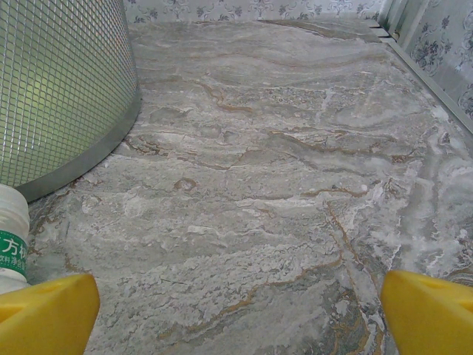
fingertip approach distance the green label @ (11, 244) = 0.04 meters
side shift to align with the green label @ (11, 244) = left by 0.11 meters
